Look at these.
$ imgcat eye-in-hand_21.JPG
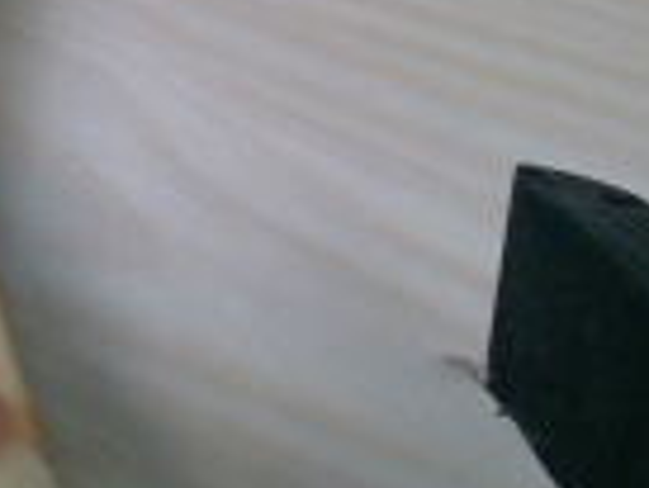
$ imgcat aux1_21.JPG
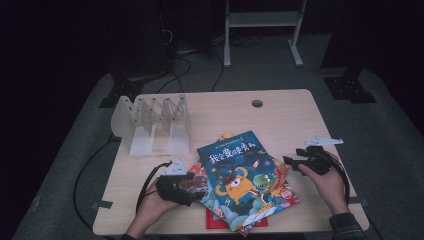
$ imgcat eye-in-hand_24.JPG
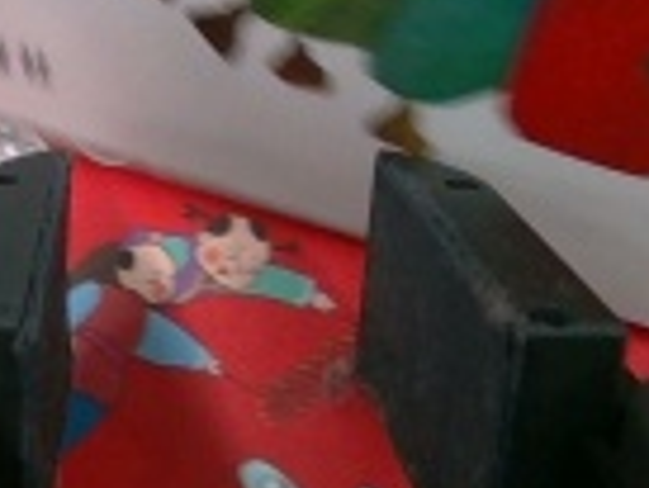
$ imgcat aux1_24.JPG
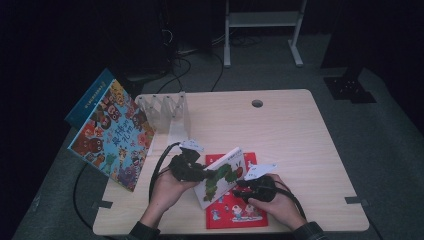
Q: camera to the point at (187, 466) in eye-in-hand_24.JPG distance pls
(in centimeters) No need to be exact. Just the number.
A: 11
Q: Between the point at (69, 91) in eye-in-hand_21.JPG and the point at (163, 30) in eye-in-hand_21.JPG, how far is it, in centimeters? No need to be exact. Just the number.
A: 2
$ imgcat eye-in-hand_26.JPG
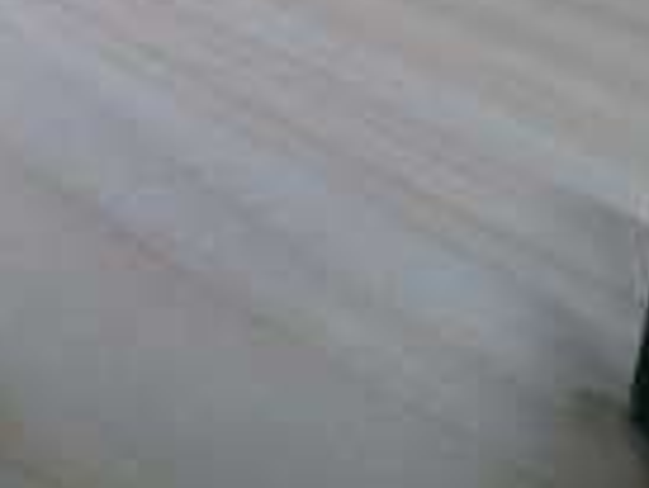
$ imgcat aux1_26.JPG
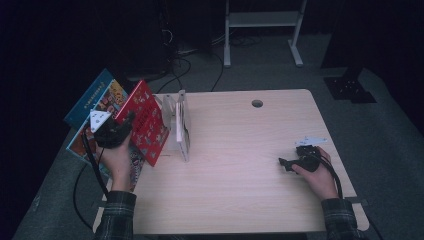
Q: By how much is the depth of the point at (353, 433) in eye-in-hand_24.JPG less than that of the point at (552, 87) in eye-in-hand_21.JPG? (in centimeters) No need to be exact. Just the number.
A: 7
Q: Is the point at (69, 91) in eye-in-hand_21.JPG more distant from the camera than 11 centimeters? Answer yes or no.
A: Yes.
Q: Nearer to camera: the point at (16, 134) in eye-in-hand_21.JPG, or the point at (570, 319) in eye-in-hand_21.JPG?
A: point at (570, 319) in eye-in-hand_21.JPG
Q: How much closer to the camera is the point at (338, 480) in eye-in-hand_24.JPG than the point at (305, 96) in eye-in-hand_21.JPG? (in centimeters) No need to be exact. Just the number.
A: 7
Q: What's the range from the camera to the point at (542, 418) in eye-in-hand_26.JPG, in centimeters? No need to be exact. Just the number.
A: 11
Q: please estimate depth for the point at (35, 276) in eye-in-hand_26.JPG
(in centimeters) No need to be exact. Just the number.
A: 10
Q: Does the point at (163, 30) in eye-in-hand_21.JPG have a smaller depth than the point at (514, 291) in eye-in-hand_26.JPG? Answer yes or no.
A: No.
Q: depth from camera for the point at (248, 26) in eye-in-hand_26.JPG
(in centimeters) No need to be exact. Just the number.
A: 12
